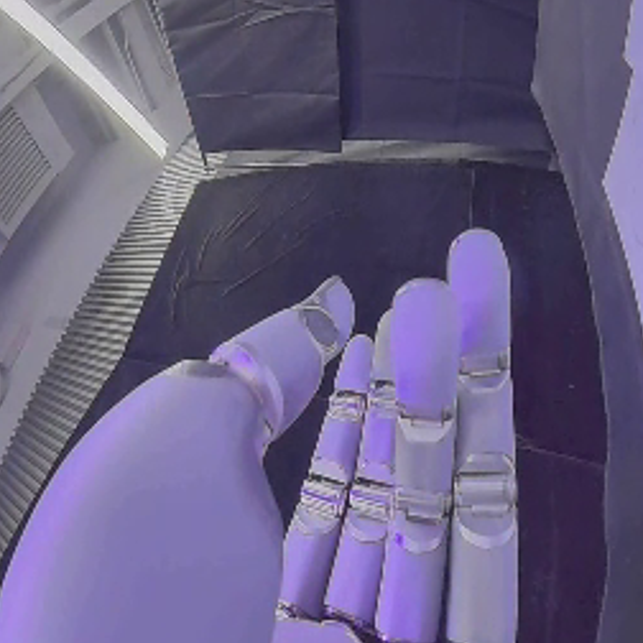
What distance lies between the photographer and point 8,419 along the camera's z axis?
123.0 centimetres

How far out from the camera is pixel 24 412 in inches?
48.98

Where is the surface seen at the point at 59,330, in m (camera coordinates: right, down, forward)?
(-1.352, -0.023, 1.493)

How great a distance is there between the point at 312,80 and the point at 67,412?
140.5 centimetres

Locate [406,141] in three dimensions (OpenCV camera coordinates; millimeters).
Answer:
(348, -576, 1350)

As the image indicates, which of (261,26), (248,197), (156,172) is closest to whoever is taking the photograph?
(261,26)

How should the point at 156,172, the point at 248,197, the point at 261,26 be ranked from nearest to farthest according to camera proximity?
the point at 261,26 < the point at 248,197 < the point at 156,172

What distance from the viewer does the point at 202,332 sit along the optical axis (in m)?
1.128

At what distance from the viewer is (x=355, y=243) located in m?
1.143

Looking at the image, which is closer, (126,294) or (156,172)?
(126,294)

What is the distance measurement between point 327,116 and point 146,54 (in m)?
1.469

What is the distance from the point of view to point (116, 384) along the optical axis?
1133mm

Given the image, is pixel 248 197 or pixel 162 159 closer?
pixel 248 197

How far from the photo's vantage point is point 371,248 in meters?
1.120

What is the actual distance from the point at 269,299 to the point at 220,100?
0.737 metres

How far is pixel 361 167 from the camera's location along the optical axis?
133.8 centimetres

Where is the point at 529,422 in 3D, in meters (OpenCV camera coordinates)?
(0.526, 0.173, 0.788)

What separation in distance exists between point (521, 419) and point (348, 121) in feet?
3.325

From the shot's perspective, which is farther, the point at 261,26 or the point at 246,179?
the point at 246,179

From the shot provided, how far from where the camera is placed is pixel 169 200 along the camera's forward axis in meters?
1.650

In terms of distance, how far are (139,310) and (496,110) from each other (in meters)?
1.461

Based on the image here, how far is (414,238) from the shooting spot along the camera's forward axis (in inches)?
43.39

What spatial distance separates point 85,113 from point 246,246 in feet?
4.866
